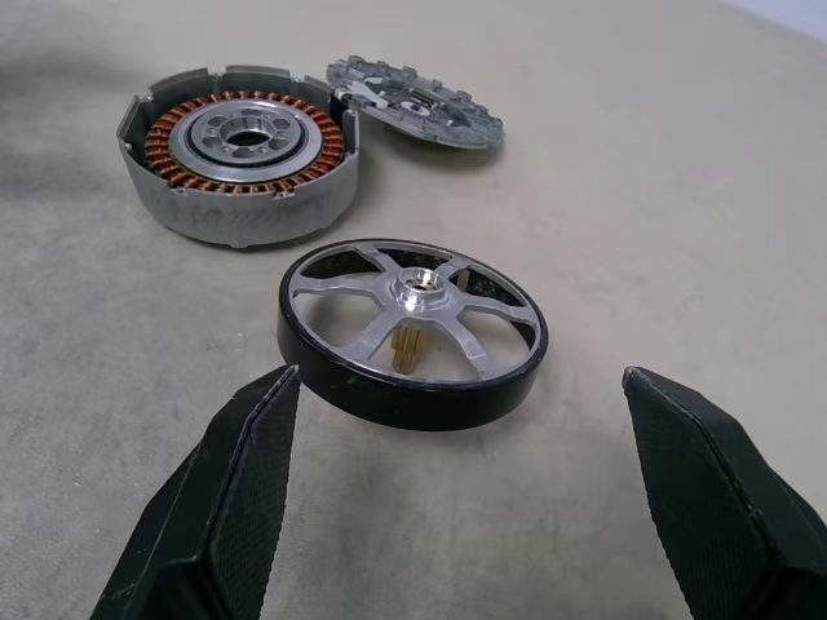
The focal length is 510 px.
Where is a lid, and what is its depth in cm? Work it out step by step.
Pixel: (415, 103)
Endpoints: (329, 64), (499, 141)
Size in pixels = √((499 − 329)² + (141 − 64)²) = 187 px
Actual size ≈ 9.3 cm
Depth = focal length × actual size ÷ size in pixels = 510 × 9.3 ÷ 187 = 25.4 cm
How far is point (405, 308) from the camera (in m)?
0.14
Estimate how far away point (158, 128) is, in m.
0.20
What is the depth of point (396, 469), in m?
0.14
